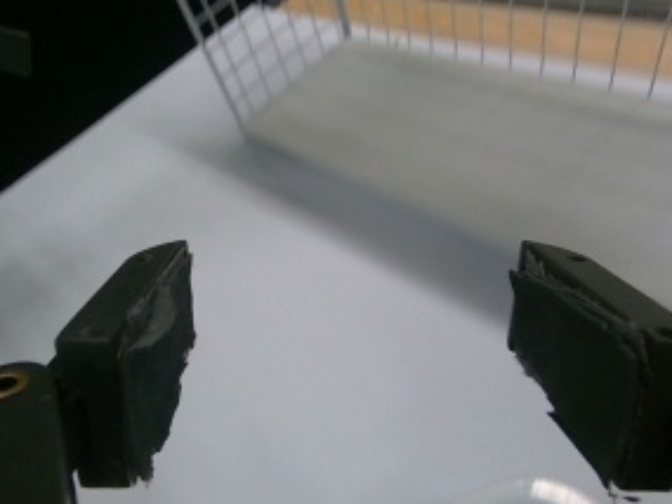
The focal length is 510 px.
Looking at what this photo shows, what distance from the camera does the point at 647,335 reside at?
7.0cm

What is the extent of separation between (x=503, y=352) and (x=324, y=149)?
0.697ft

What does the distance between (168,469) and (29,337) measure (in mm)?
177

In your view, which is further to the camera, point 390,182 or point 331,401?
point 390,182

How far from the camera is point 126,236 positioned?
42.8 cm

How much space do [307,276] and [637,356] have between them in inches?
11.54

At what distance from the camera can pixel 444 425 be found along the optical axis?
0.274m

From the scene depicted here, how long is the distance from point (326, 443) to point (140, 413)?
226mm

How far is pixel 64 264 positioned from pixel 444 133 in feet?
1.085

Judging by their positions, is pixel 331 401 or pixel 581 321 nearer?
pixel 581 321

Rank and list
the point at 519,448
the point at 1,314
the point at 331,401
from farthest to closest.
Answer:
the point at 1,314
the point at 331,401
the point at 519,448

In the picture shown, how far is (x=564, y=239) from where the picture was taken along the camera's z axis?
1.009ft

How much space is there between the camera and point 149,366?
75 millimetres

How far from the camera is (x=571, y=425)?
85 mm

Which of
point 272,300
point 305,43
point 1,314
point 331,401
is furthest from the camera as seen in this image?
point 305,43

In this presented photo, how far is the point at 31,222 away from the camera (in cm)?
47.4

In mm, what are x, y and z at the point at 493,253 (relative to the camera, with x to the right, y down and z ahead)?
(100, 1, 330)

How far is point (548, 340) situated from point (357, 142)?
1.099 ft

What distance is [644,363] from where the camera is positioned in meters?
0.069

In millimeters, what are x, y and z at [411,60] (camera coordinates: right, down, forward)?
(67, -171, 459)

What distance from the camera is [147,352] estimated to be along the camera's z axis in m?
0.075

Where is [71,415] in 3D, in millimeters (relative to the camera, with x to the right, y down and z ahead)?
(-35, 22, 66)

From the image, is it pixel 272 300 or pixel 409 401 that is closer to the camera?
pixel 409 401
